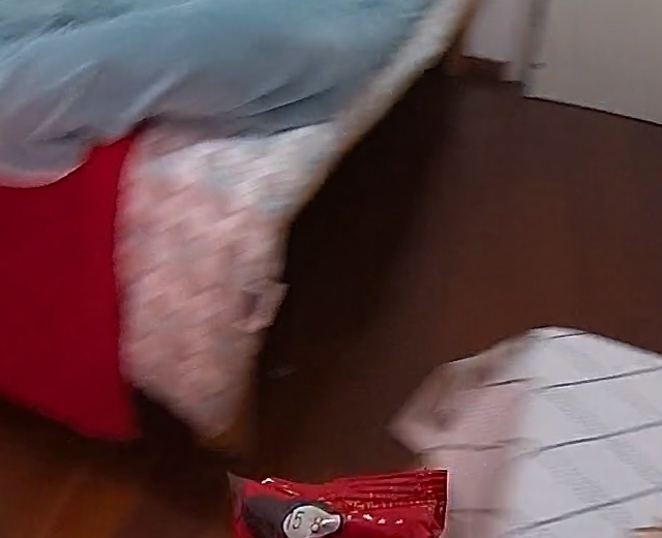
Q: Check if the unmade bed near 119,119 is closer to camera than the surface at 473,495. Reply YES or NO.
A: NO
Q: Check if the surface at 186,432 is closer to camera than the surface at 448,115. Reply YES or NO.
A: YES
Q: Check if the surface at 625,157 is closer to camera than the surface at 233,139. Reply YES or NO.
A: NO
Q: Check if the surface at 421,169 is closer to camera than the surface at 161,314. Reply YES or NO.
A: NO
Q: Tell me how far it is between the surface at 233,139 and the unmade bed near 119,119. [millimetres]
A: 131 millimeters
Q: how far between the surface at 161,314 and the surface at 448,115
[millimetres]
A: 1633 millimeters
